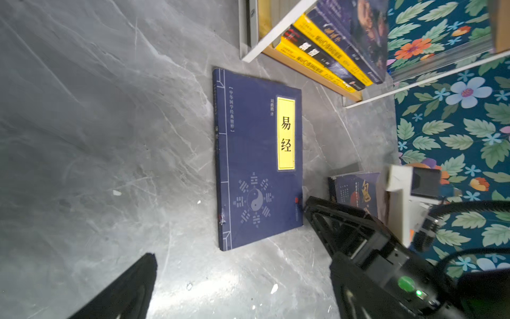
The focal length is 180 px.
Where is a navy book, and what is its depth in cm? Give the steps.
Position in the image: (256, 165)
Edges: (256, 77), (260, 239)
Size in the image = √((260 − 256)² + (239 − 77)²) = 162 px
Real size ≈ 18.9 cm
Depth = focal length × real size / size in the image = 180 × 18.9 / 162 = 21.0 cm
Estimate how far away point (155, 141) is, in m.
0.163
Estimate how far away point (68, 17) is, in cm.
13.4
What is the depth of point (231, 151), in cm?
20.2
